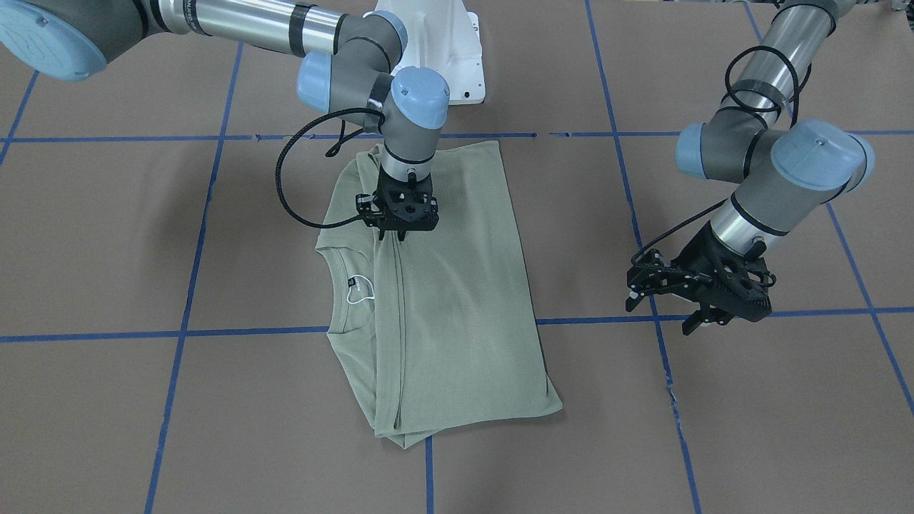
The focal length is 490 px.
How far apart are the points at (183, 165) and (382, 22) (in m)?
0.504
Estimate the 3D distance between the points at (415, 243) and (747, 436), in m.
0.628
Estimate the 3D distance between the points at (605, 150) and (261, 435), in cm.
81.9
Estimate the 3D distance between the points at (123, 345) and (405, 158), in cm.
56.0
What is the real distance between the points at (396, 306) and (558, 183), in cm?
40.1
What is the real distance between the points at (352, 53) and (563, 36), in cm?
65.9
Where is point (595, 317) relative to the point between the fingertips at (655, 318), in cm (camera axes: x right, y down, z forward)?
-5.3, 1.3, 13.0
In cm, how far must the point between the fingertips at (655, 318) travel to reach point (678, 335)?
15.7
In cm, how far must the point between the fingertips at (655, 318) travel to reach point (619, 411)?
17.1
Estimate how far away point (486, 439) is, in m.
0.762
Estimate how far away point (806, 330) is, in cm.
85.7
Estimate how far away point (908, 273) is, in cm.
92.1
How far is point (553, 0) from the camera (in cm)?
118.0
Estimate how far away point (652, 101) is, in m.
1.066
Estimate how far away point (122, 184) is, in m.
0.919
